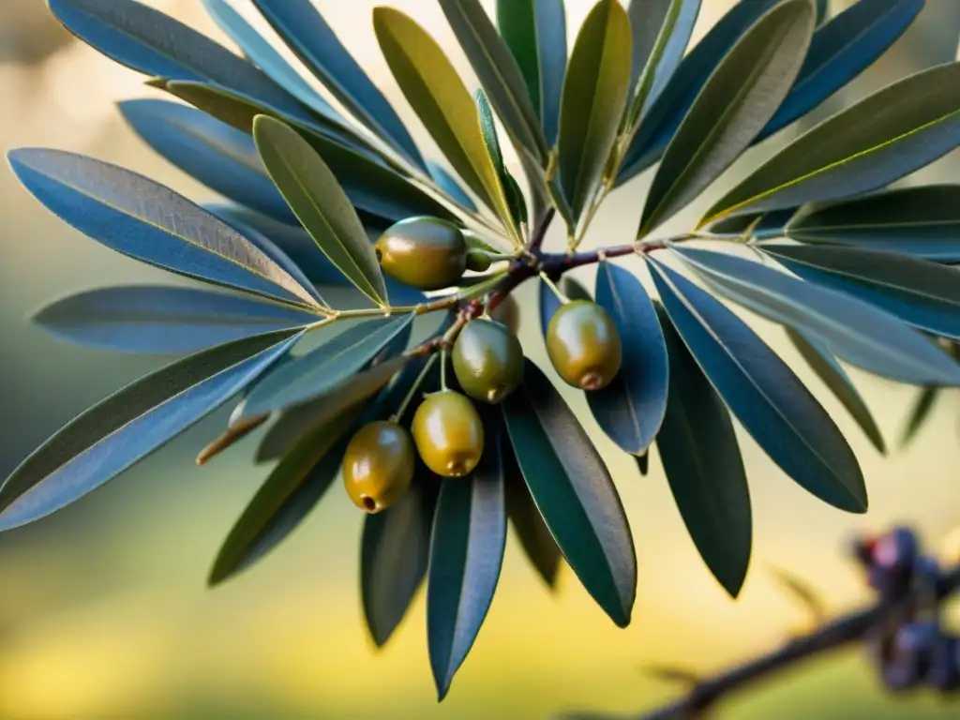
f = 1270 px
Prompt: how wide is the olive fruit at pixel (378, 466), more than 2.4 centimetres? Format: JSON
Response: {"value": false}

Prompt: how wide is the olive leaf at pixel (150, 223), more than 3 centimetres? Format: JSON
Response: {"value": false}

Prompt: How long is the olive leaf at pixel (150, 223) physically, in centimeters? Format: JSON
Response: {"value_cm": 6.6}

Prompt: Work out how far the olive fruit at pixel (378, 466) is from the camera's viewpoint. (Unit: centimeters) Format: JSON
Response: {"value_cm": 24.5}

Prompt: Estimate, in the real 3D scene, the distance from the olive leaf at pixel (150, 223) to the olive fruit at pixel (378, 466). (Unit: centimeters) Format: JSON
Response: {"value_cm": 6.5}

